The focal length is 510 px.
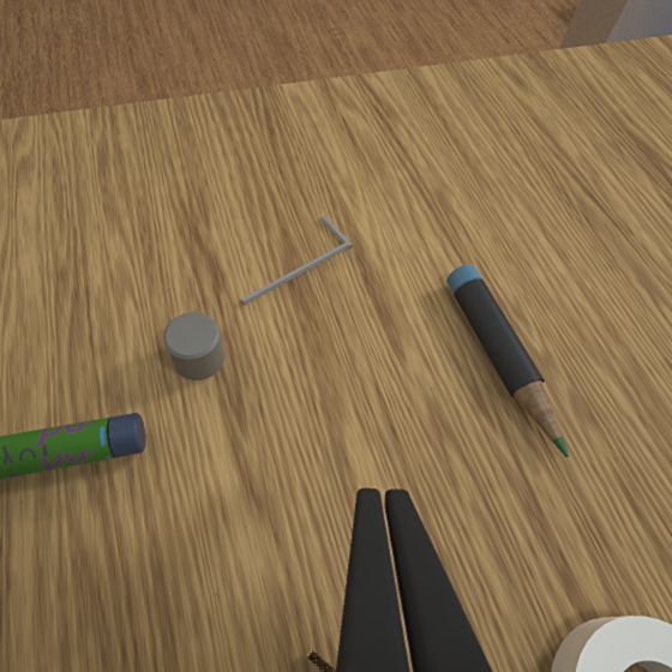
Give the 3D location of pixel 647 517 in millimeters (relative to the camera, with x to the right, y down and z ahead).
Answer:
(137, 80, 224)

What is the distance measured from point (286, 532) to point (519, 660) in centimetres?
10.0

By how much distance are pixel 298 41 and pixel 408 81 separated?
157.1cm

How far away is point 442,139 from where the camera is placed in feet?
1.125

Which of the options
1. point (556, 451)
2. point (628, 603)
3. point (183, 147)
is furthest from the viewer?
point (183, 147)

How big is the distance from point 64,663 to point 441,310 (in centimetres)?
22.0

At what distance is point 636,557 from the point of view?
216 millimetres

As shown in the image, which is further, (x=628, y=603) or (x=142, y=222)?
(x=142, y=222)

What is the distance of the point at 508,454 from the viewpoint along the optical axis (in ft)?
0.769

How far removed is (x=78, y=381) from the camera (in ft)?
0.776

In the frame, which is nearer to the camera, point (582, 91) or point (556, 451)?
point (556, 451)

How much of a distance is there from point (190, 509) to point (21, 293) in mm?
143

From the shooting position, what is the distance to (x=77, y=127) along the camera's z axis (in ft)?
1.057

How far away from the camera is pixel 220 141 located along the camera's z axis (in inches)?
12.83

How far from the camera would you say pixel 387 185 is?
0.317 metres

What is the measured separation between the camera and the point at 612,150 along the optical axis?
1.150 ft

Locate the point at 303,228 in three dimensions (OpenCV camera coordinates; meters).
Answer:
(-0.019, -0.062, 0.294)
